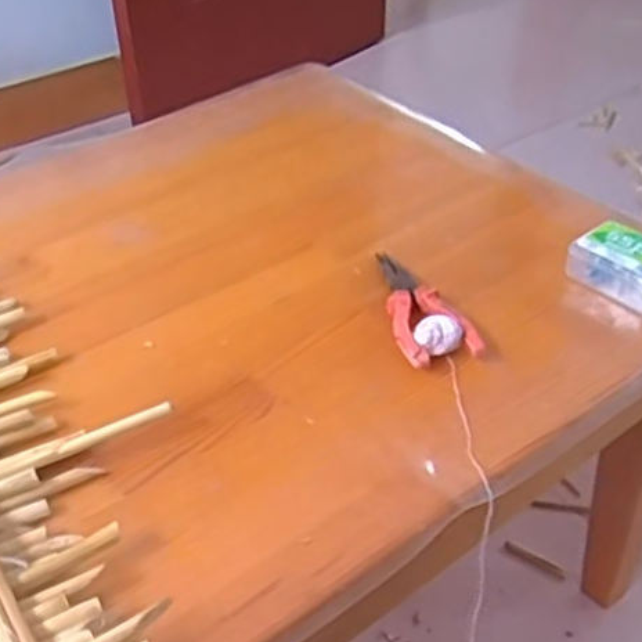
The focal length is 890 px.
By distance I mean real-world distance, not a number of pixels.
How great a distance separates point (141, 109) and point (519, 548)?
1.061 meters

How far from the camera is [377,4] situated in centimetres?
192.3

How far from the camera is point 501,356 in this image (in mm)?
667

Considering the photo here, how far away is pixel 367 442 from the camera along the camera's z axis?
0.607 meters

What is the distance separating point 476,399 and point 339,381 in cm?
9.9

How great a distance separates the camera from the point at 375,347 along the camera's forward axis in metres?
0.674

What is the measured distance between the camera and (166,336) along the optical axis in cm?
68.0

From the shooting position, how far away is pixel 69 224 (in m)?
0.798

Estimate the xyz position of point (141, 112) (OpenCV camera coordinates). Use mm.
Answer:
(-332, -385, 1652)

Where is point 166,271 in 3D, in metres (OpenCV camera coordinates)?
(-0.129, -0.041, 0.740)

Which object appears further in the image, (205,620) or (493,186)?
(493,186)

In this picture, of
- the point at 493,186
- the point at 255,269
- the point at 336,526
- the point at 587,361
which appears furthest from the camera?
the point at 493,186

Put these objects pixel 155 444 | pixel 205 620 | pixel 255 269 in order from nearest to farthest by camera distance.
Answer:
pixel 205 620 < pixel 155 444 < pixel 255 269

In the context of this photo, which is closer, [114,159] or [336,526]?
[336,526]

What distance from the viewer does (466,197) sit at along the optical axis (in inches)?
32.53

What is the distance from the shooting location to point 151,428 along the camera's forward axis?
1.999ft

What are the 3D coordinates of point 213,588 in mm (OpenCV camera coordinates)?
(-62, 155, 508)

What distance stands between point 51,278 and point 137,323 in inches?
4.00

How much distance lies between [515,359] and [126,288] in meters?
0.315

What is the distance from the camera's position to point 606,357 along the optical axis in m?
0.670

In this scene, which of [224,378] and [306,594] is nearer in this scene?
[306,594]

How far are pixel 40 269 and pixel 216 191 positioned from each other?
176 millimetres

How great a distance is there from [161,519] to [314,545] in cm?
9.8
